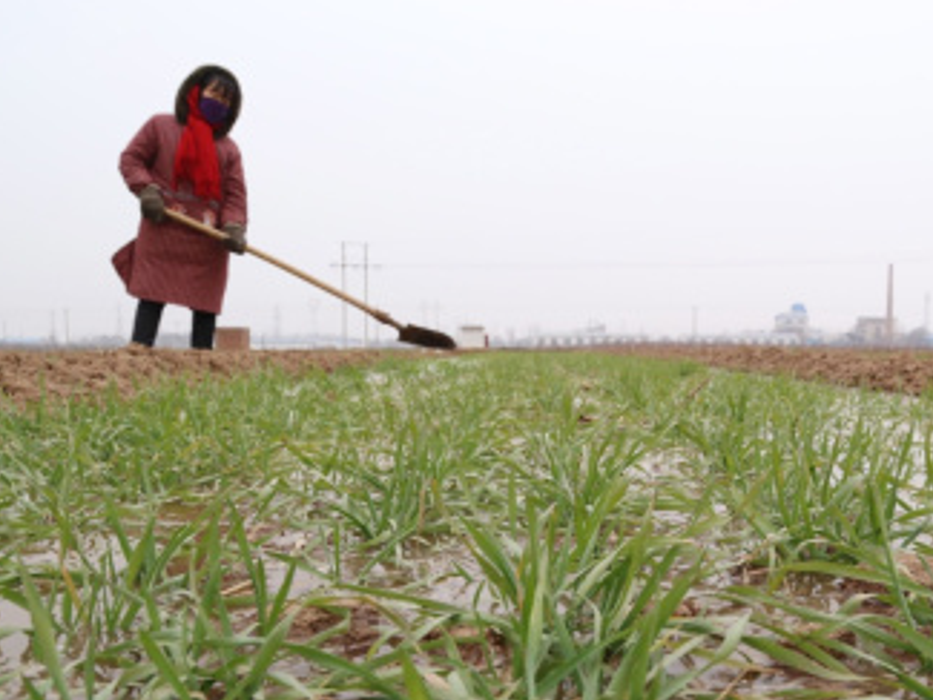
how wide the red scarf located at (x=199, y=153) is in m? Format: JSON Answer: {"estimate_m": 0.21}
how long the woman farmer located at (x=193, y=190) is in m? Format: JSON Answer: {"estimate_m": 1.47}
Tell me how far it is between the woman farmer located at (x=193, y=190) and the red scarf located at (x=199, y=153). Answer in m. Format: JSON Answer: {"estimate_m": 0.21}
